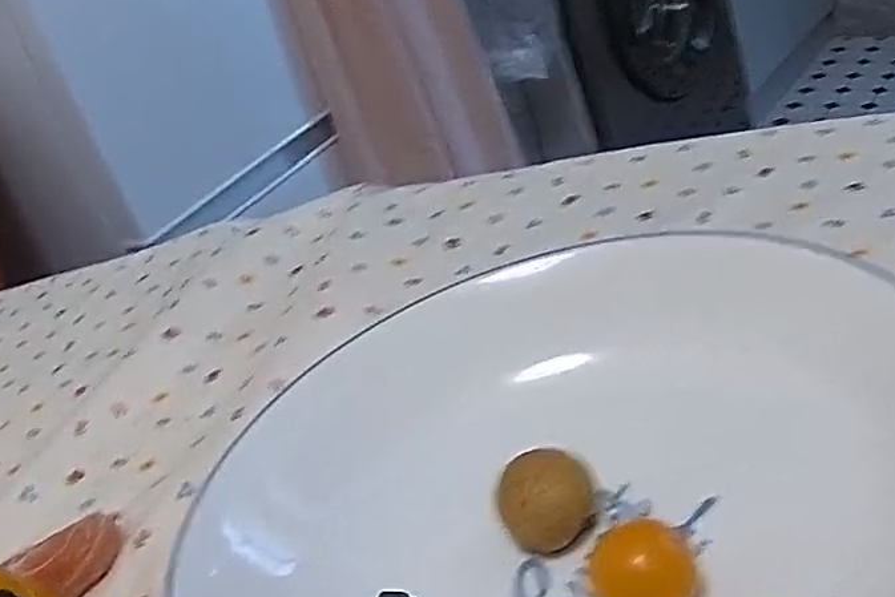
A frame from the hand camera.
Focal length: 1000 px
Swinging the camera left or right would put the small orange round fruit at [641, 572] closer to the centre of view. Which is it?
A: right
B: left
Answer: A
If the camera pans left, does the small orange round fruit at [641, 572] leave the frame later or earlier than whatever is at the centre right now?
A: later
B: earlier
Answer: B
